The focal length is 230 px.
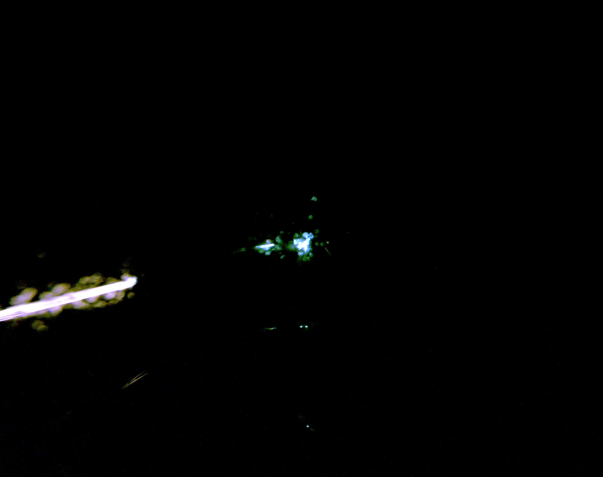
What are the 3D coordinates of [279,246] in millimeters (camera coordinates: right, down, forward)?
(-4028, 1334, 34006)

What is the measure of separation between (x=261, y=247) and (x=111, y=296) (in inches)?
1161

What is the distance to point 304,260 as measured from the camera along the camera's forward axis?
51.3 feet

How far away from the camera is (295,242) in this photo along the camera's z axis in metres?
61.8

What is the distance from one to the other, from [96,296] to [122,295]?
42 cm

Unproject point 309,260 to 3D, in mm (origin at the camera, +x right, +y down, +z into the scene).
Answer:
(263, 1591, 15885)

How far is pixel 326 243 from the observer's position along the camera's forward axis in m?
43.2

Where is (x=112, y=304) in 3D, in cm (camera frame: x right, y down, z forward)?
(-365, 126, 425)

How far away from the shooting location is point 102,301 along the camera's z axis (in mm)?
4167

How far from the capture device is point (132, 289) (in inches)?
171

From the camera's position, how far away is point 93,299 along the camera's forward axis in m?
4.15

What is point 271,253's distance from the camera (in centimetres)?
3380

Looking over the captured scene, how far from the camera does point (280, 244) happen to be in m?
34.1

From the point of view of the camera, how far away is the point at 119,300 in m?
4.22
